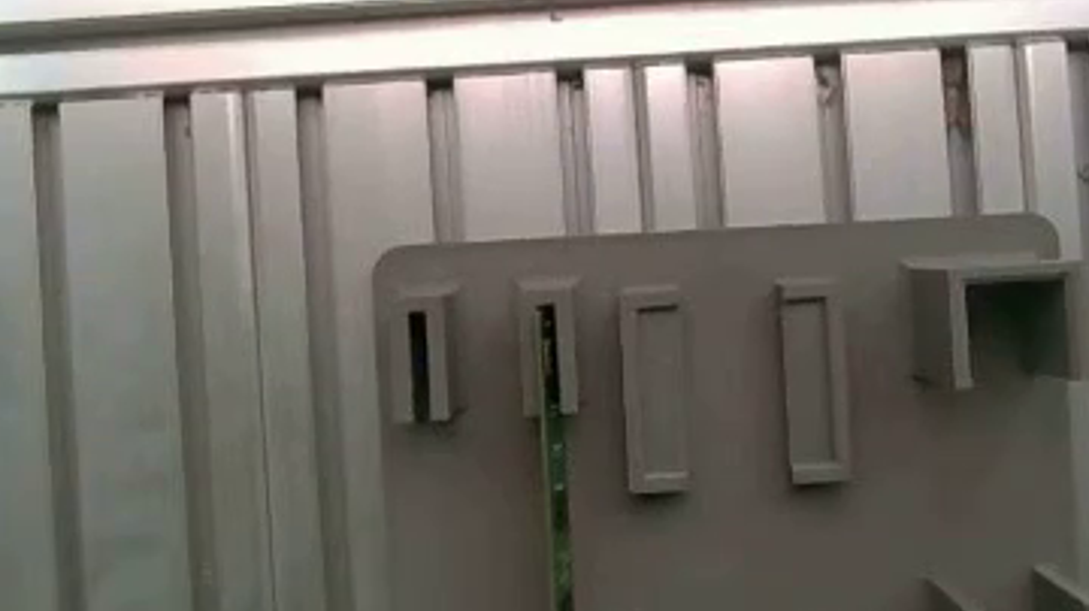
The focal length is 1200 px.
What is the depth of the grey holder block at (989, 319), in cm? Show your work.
Physical size ≈ 4.7 cm
Edge pixels: (911, 326), (1076, 312)
Size in the image = √((1076 - 911)² + (326 - 312)²) = 166 px
Depth = focal length × physical size / size in the image = 1200 × 4.7 / 166 = 34.0 cm
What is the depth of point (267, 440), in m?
0.362
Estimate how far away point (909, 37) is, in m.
0.373
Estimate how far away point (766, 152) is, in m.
0.370
